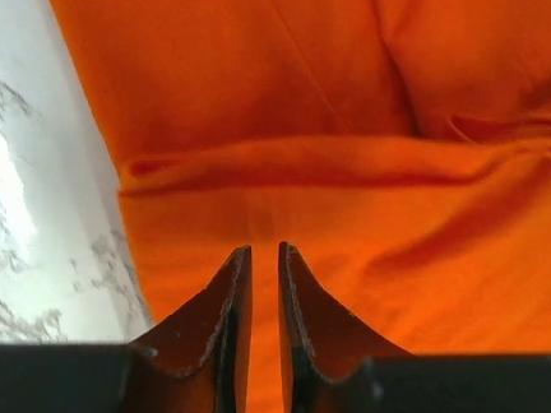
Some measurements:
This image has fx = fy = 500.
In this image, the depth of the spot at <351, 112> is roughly 7 inches.
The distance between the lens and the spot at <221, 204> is 7 inches.
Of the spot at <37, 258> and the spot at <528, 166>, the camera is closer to the spot at <37, 258>.
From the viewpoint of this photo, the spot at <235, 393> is 4 inches away.
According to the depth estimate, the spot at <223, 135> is 7 inches from the camera.
